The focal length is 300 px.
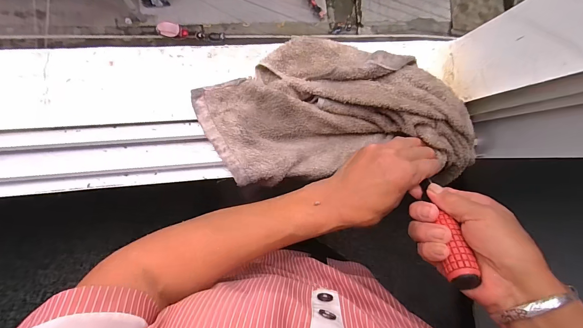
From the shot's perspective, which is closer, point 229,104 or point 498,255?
point 498,255

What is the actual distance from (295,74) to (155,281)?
0.278m

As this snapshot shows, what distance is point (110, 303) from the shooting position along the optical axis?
220mm

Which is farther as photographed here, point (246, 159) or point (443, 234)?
point (246, 159)

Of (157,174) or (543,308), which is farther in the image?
(157,174)

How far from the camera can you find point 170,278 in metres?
0.268

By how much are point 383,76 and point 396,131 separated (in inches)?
2.77

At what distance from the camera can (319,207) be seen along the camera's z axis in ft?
0.998

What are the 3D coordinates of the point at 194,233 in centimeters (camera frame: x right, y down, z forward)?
(-9.4, 6.7, 28.7)

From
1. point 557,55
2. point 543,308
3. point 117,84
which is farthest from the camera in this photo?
point 117,84

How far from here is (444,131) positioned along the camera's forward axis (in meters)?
0.357

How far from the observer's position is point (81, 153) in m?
0.348

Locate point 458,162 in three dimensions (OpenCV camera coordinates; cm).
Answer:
(20.5, -0.2, 36.7)

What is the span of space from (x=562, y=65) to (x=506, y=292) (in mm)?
221

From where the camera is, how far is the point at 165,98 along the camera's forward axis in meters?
0.369

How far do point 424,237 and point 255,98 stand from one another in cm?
24.1

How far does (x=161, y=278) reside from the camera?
264mm

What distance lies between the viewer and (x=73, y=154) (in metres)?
0.347

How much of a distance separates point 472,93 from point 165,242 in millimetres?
415

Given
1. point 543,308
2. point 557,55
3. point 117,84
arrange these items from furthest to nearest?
point 117,84 → point 557,55 → point 543,308

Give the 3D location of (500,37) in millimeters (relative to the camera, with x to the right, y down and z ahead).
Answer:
(246, -149, 352)

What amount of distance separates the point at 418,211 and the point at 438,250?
4.6 cm

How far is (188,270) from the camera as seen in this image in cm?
27.6
